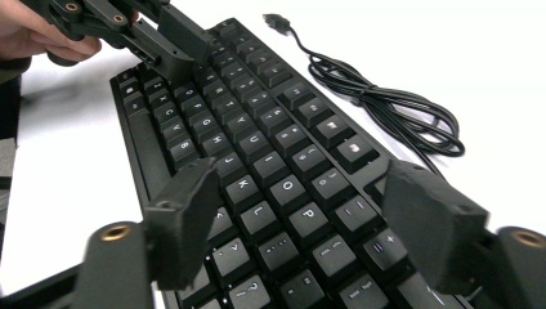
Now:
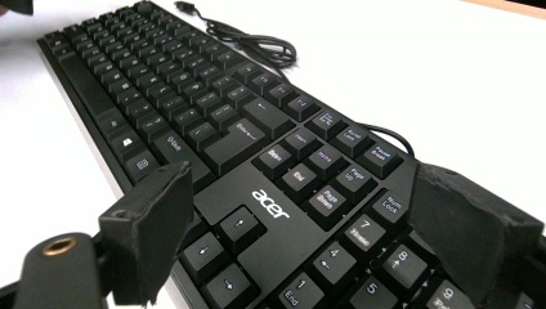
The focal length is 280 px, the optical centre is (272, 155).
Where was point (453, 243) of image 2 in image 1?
on the gripper
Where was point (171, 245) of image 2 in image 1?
on the gripper
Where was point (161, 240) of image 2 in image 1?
on the gripper
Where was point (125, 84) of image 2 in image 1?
hidden
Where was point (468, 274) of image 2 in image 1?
on the gripper
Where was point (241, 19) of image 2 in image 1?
[355, 47]
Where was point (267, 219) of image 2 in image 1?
out of view
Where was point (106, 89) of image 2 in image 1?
hidden
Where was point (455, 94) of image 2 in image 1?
out of view
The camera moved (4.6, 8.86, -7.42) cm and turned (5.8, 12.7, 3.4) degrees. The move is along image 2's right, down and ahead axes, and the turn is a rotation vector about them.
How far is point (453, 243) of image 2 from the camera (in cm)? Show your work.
In image 1: it moves with the camera, so can't triangulate
Estimated depth ~ 7.3 cm
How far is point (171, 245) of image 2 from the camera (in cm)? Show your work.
In image 1: it moves with the camera, so can't triangulate
Estimated depth ~ 7.6 cm
